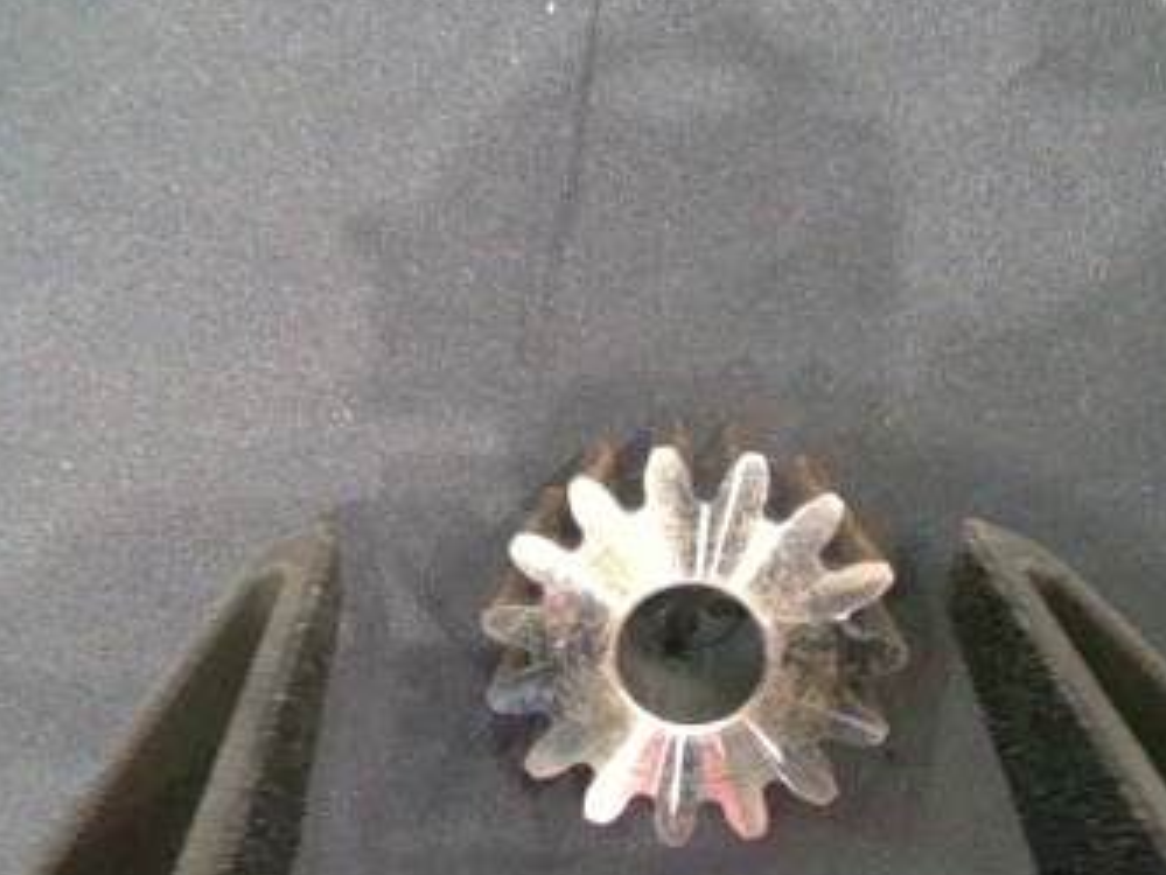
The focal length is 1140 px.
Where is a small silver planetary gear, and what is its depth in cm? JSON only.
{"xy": [702, 645], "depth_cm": 12.2}
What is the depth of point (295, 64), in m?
0.123
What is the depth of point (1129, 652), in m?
0.098
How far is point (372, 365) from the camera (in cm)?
13.1
